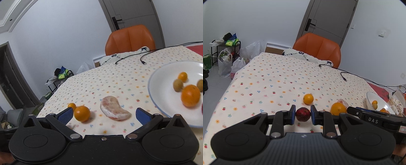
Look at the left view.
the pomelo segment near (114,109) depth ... 19.4 centimeters
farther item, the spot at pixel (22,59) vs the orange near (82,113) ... the spot at pixel (22,59)
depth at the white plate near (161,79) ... 19.9 centimeters
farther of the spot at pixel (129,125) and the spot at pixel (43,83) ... the spot at pixel (43,83)
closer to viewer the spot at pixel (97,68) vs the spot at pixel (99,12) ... the spot at pixel (97,68)
